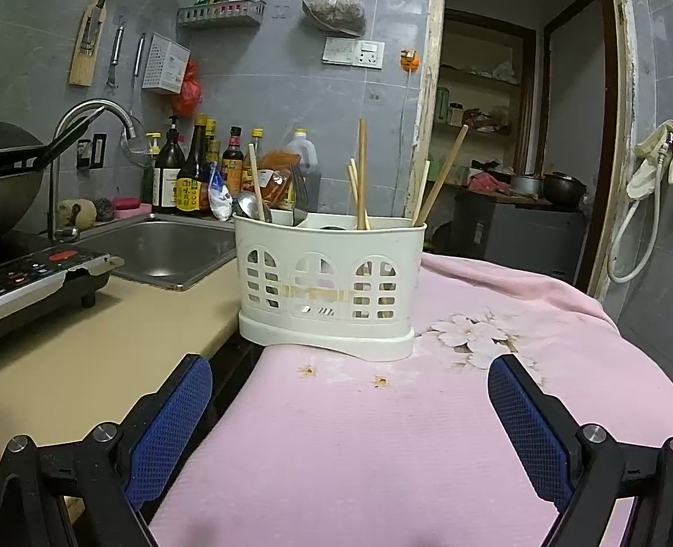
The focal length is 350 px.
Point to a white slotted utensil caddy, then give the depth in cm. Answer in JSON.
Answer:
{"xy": [330, 283], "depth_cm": 31.1}

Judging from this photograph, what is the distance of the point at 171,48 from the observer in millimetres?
726

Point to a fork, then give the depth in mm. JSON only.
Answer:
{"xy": [300, 197], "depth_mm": 908}

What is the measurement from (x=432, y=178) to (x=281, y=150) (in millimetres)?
1352

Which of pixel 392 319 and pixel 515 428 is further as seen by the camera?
pixel 392 319

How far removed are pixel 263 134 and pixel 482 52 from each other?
1874 millimetres

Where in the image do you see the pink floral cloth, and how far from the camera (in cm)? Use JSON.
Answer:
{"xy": [402, 475], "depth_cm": 18.9}

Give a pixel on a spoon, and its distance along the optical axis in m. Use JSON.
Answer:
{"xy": [245, 205], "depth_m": 0.333}

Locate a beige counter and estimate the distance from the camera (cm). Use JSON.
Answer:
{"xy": [104, 349], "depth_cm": 26.0}

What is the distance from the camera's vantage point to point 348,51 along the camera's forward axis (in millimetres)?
856

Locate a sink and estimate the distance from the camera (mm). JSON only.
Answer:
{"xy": [167, 251], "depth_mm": 799}

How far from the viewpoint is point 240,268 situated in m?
0.349

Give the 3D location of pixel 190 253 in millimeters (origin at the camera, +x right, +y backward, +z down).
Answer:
(-353, -798, -46)

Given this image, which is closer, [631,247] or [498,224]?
[631,247]

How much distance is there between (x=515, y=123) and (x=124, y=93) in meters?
2.203

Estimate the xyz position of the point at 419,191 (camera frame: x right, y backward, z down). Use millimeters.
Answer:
(241, -984, -236)

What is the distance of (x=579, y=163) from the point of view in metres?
1.351

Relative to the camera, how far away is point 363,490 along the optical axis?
0.578 ft

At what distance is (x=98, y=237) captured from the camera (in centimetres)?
59.6

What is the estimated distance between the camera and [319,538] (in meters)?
0.142

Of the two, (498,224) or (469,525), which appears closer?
(469,525)

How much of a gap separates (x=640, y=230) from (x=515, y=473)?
1.163 meters

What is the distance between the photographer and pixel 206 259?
0.798 meters
